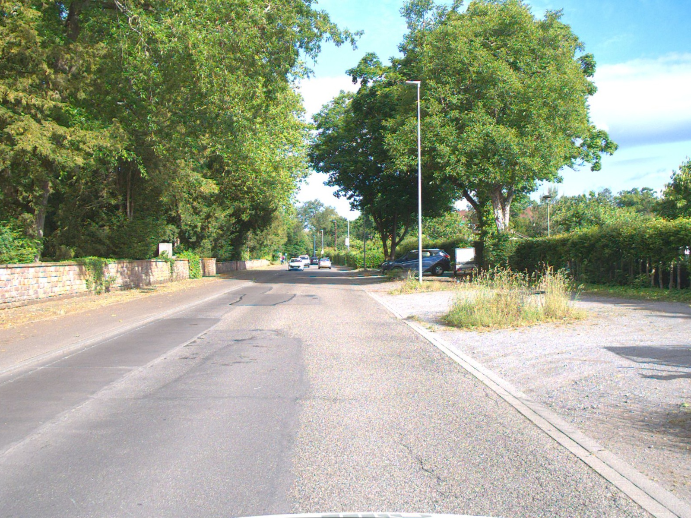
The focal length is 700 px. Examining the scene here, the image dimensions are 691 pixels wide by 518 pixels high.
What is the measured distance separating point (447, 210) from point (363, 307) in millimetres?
37718

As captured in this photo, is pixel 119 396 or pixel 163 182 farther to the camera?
pixel 163 182

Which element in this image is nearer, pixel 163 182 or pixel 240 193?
pixel 163 182

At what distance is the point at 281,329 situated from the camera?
1461cm

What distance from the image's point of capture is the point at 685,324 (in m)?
12.9

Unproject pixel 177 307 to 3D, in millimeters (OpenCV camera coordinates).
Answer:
(-4766, 1323, 19737)

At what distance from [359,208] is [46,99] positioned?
3972 cm

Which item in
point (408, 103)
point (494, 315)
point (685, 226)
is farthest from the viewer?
point (408, 103)

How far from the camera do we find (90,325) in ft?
48.6

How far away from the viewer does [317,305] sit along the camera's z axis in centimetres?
2161

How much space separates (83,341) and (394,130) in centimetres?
2877

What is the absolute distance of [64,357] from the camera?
1051 cm

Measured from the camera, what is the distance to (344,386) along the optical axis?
26.8 feet

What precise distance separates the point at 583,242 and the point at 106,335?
19221 millimetres

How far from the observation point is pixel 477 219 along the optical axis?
46616 millimetres

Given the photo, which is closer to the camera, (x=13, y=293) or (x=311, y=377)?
(x=311, y=377)

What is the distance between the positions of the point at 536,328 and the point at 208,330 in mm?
6550

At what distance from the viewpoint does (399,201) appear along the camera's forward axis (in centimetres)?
5377

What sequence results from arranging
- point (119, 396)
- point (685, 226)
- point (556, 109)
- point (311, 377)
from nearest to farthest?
point (119, 396)
point (311, 377)
point (685, 226)
point (556, 109)

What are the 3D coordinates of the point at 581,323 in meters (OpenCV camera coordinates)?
(4.57, 1.19, 13.55)

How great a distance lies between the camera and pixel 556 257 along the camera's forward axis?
29.9 m

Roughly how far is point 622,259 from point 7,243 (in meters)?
19.3

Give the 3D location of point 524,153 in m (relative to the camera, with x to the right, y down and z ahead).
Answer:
(7.71, -4.33, 30.17)
